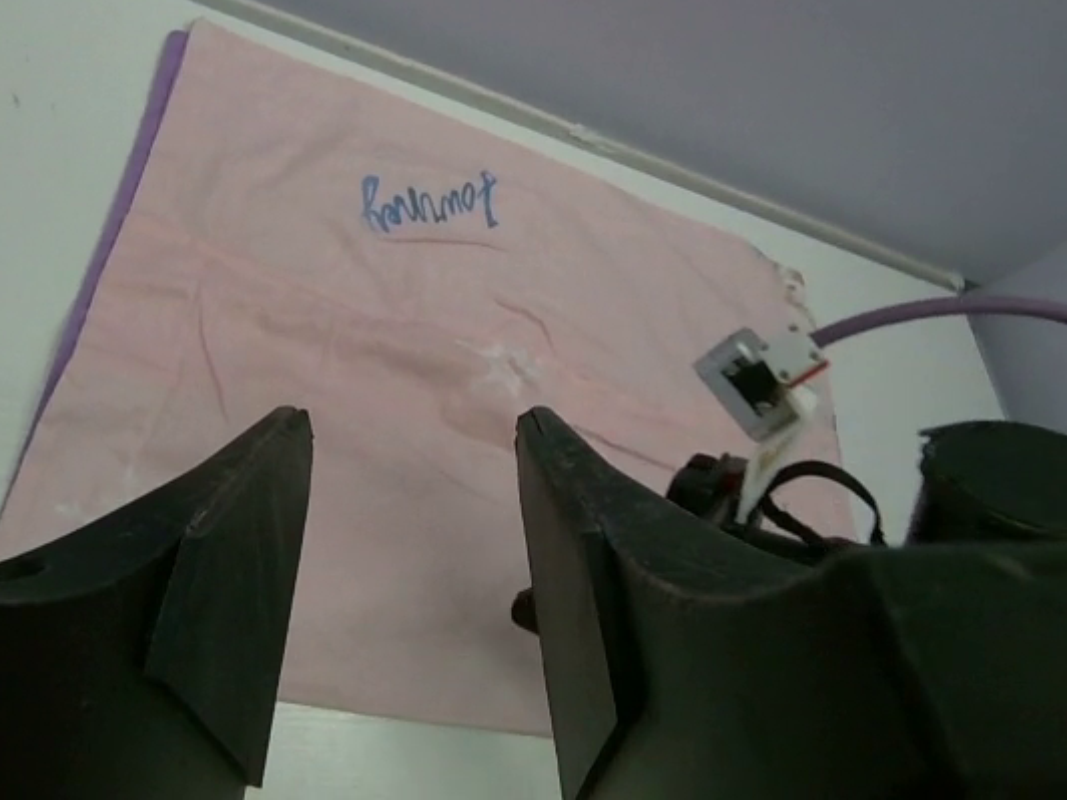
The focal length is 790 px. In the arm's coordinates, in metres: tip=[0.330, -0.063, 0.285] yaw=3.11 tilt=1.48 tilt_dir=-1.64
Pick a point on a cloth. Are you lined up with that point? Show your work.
Cloth: pixel (333, 249)
Going straight down, the gripper lands at: (175, 662)
Offset right in the image ≈ 0.053 m
Offset up in the image ≈ 0.250 m
Image right, in the arm's axes = (cos(yaw), sin(yaw)) = (cos(3.11), sin(3.11)) = (-1.000, 0.032)
Image up, in the arm's axes = (-sin(yaw), cos(yaw)) = (-0.032, -1.000)
Move = offset right × image right + offset up × image up = 0.053 × (-1.000, 0.032) + 0.250 × (-0.032, -1.000) = (-0.061, -0.248) m
Goal = tip + move = (0.330, -0.063) + (-0.061, -0.248) = (0.269, -0.311) m
Distance to move = √((-0.061)² + (-0.248)²) = 0.255 m
Lined up (within 0.02 m)? 0.255 ≥ 0.02, so no
